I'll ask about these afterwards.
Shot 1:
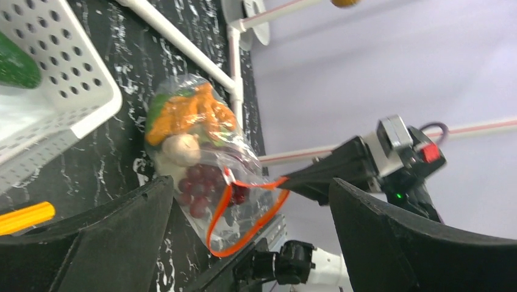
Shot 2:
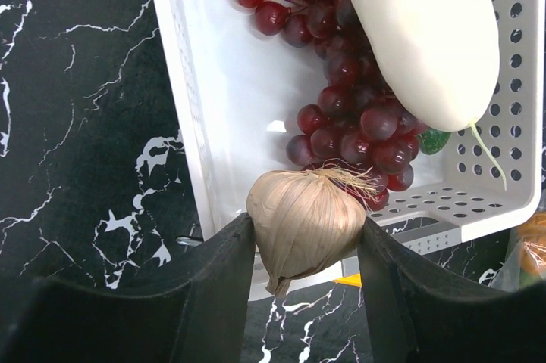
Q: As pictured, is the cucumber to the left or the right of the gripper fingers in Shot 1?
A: Left
